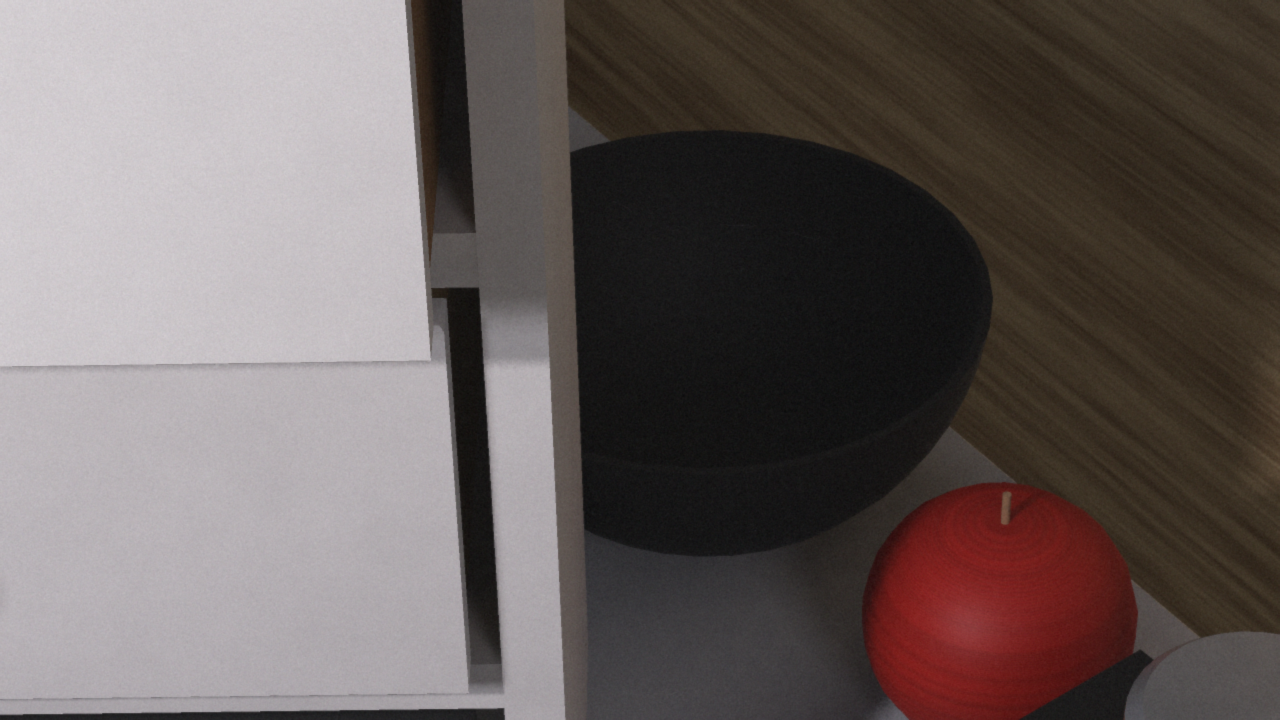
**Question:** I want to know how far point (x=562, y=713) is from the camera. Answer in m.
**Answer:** Maybe 0.814m.

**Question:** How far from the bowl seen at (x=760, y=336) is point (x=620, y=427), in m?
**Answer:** Straight line: 0.059m.

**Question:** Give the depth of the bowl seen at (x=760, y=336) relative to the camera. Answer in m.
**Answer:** It's 1.114m away.

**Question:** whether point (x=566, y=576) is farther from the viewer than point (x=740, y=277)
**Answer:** no

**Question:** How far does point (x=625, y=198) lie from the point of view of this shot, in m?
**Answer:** 1.110m from the camera.

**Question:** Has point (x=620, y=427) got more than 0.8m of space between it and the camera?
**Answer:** yes

